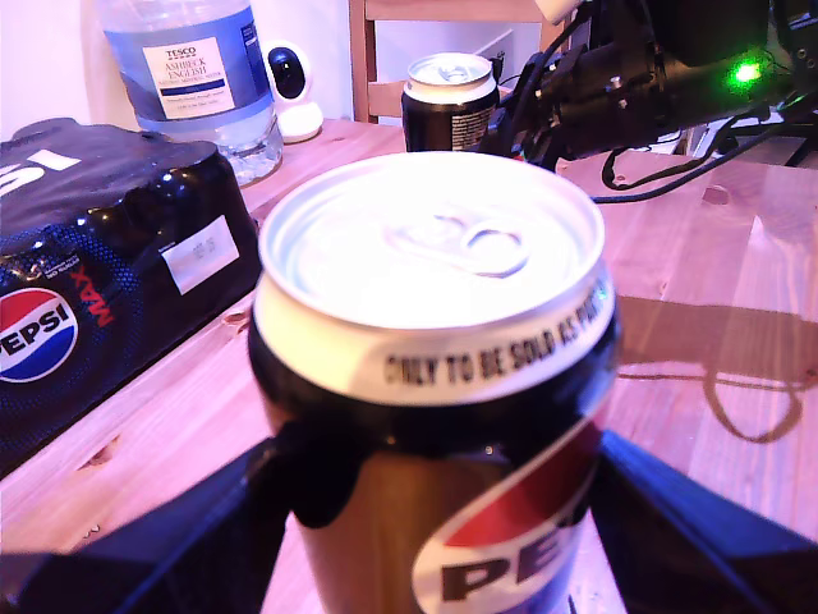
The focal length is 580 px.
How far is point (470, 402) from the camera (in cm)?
8.0
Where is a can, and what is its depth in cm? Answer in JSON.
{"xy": [450, 99], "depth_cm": 36.2}
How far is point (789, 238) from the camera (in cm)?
48.8
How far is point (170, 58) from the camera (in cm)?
56.7
